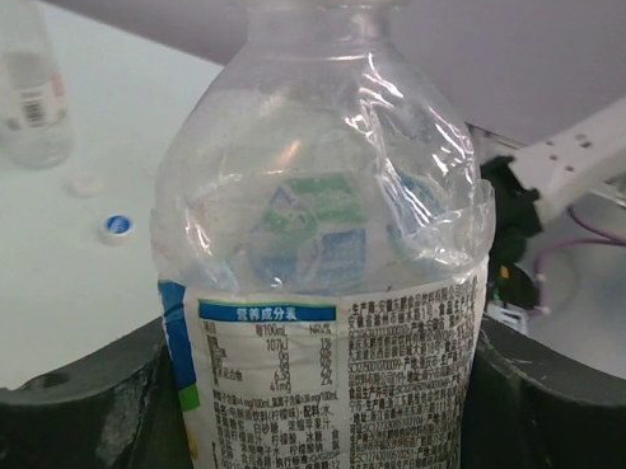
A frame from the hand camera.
Q1. Kindly provide the distance between the surface at (344, 426) and the slim bottle @ (18, 61). Answer in meters. Answer in JSON.
A1. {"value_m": 0.496}

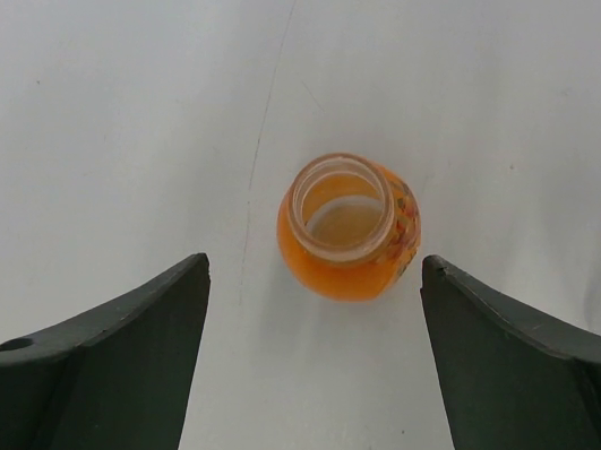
Q2. Kindly provide the distance between the surface at (169, 431) and the surface at (216, 34). Answer in meters. Answer in JSON.
A2. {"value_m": 0.268}

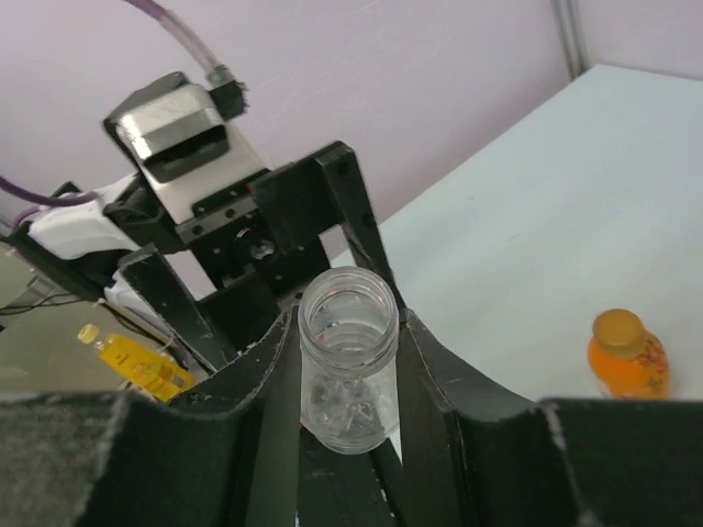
Q3. Kindly provide the distance between the orange bottle @ (628, 354) and the surface at (356, 203). Answer in meters. Answer in JSON.
A3. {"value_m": 0.290}

